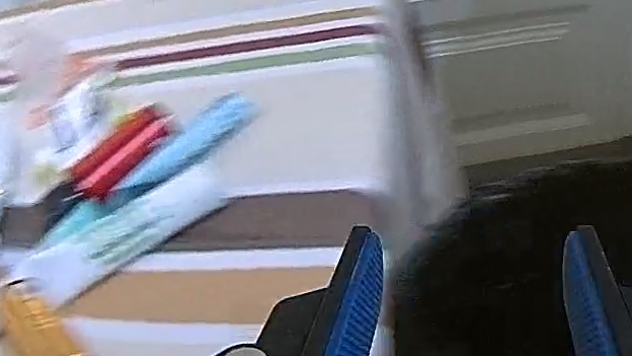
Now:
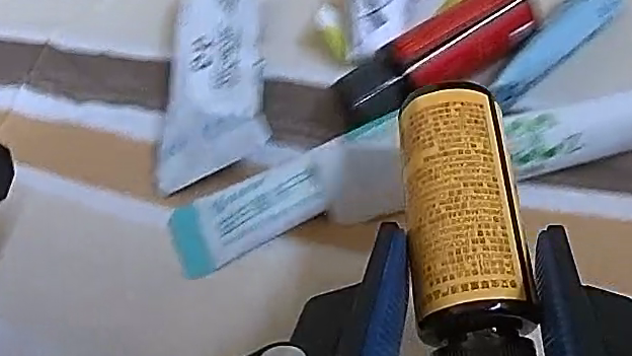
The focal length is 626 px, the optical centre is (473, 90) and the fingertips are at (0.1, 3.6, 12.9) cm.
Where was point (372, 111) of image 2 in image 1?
[55, 219]
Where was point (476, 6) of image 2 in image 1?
[124, 132]
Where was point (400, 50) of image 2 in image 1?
[71, 174]
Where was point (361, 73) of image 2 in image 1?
[54, 194]
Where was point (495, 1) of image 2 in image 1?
[139, 125]
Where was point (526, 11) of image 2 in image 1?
[163, 128]
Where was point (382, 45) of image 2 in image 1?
[63, 172]
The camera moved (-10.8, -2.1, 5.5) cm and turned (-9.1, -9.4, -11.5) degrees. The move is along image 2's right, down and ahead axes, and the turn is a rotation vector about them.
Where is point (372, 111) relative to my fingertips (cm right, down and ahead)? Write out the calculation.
Same point in image 1: (55, 219)
Lens distortion: too large to triangulate
Depth by eye ≈ 18.4 cm
Right of the camera = (x − centre x) × depth / focal length = (372 − 473) × 18.4 / 626 = -3.0 cm
Down from the camera = (y − centre y) × depth / focal length = (111 − 90) × 18.4 / 626 = 0.6 cm
From the fingertips = (right, down, depth) − fingertips = (-3.0, 0.6, 18.4) − (0.1, 3.6, 12.9) = (-3.1, -3.0, 5.5) cm
If I closed now, would that point be between the fingertips? no
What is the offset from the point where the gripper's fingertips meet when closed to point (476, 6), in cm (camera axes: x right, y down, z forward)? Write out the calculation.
Same point in image 1: (124, 132)
Lens distortion: too large to triangulate
Depth by eye ≈ 20.3 cm
Right of the camera = (x − centre x) × depth / focal length = (476 − 473) × 20.3 / 626 = 0.1 cm
Down from the camera = (y − centre y) × depth / focal length = (6 − 90) × 20.3 / 626 = -2.7 cm
From the fingertips = (right, down, depth) − fingertips = (0.1, -2.7, 20.3) − (0.1, 3.6, 12.9) = (0.0, -6.3, 7.4) cm
If I closed now, would that point be between the fingertips? no
